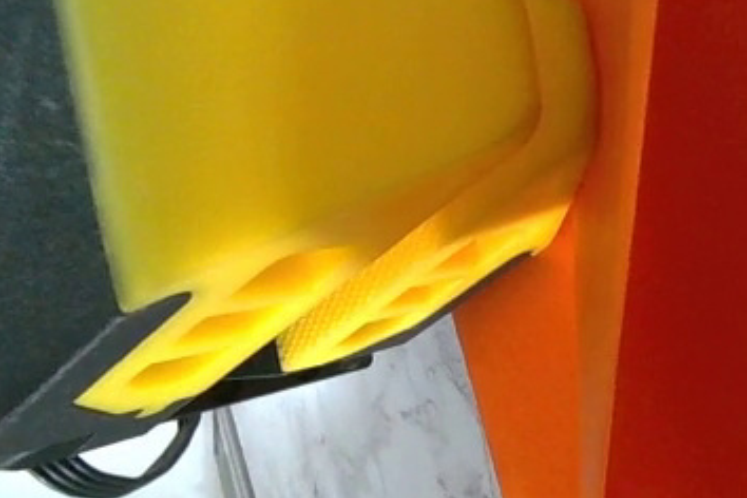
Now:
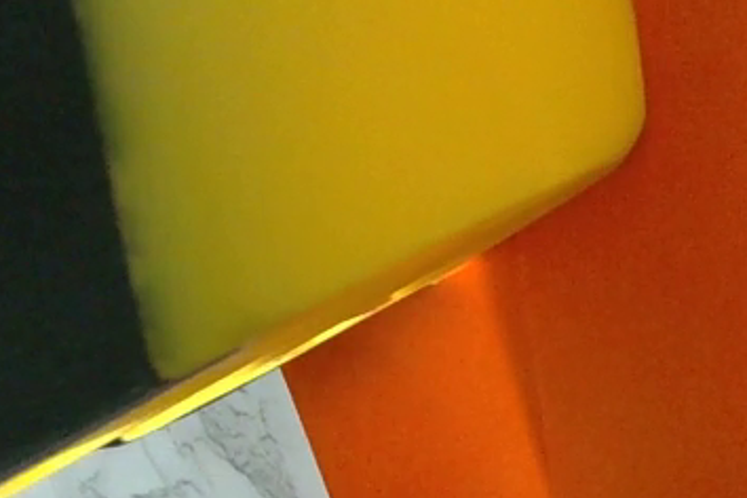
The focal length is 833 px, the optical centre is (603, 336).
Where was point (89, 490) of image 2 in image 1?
[377, 407]
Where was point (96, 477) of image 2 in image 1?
[381, 396]
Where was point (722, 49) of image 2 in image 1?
out of view
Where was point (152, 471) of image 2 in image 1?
[412, 392]
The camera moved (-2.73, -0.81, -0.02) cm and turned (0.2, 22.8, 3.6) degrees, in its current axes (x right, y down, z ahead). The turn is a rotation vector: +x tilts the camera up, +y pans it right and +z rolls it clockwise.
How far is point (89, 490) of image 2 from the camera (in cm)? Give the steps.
Same point in image 1: (377, 407)
Lens distortion: small
With the camera's turn undone = (377, 407) rotated by (-0.2, -22.8, -3.6) degrees = (-40, 455)
Disparity in x = -40 - 89 = -129 px
Pixels from centre = -40 - 603 = -643 px
Depth = (focal length × move right - pixels from centre × move ahead) / disparity = (833 × (-2.73) - (-643) × (-0.02)) / (-129) = (-2274.09 - 12.86) / (-129) = -2286.95 / (-129) = 17.7 cm
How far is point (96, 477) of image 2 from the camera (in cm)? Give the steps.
Same point in image 1: (381, 396)
Lens distortion: small
With the camera's turn undone = (381, 396) rotated by (-0.2, -22.8, -3.6) degrees = (-35, 441)
Disparity in x = -35 - 96 = -131 px
Pixels from centre = -35 - 603 = -638 px
Depth = (focal length × move right - pixels from centre × move ahead) / disparity = (833 × (-2.73) - (-638) × (-0.02)) / (-131) = (-2274.09 - 12.76) / (-131) = -2286.85 / (-131) = 17.5 cm
